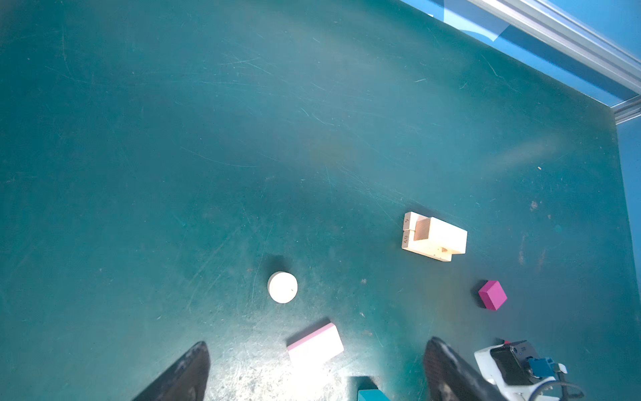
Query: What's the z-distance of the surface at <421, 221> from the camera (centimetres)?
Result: About 30.4 cm from the camera.
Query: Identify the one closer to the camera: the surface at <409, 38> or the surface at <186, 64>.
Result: Pretty sure it's the surface at <186, 64>.
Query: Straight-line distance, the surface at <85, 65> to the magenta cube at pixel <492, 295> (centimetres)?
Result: Best guess: 58.1 cm.
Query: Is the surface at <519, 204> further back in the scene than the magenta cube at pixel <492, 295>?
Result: Yes.
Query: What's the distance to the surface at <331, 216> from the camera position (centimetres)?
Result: 29.6 cm.
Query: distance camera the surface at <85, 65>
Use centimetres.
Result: Somewhere near 24.1 cm.
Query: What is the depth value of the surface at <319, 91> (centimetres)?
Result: 31.8 cm.
